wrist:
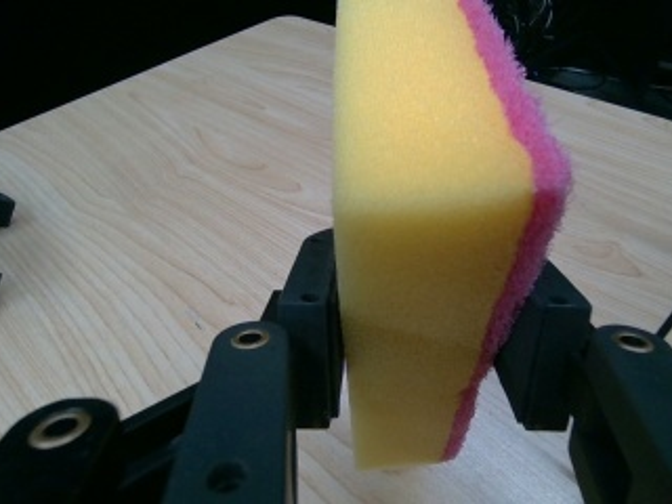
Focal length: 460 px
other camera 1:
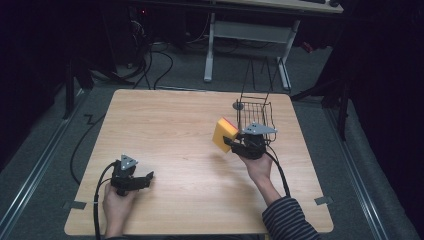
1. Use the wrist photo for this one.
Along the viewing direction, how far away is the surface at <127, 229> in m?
0.323
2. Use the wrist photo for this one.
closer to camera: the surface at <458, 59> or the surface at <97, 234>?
surface at <458, 59>
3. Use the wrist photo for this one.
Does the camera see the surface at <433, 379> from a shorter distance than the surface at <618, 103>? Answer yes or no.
Yes.
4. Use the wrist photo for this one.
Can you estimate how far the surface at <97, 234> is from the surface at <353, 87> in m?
0.310
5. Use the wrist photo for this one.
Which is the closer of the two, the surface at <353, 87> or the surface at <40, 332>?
surface at <353, 87>
